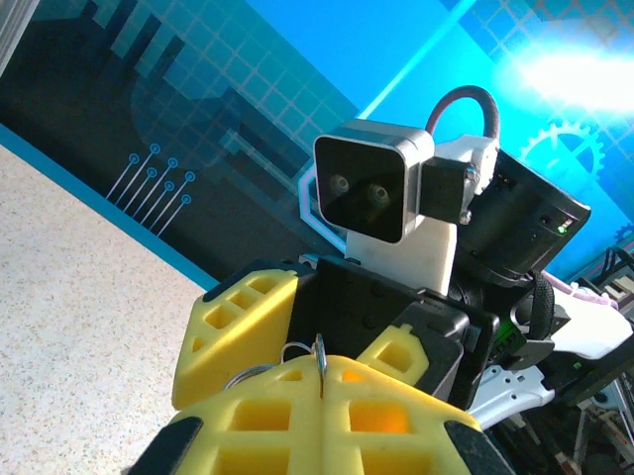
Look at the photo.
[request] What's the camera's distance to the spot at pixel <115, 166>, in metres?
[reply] 0.670 metres
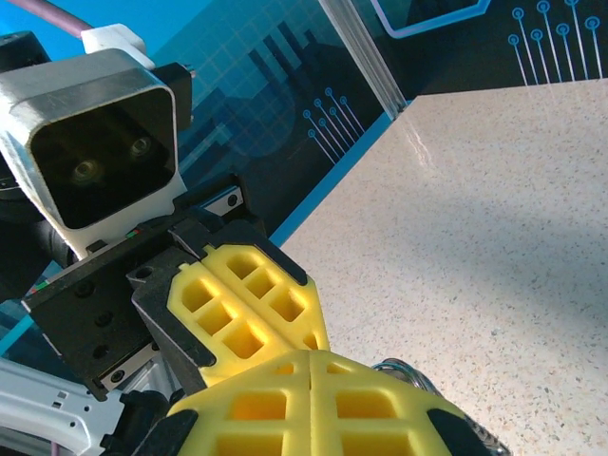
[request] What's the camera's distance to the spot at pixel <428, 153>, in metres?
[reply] 0.671 metres
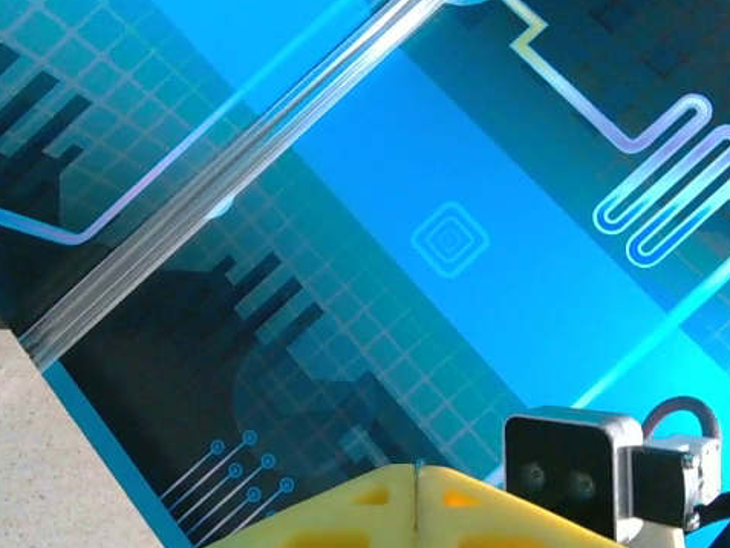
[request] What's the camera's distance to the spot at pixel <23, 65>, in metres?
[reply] 0.504 metres
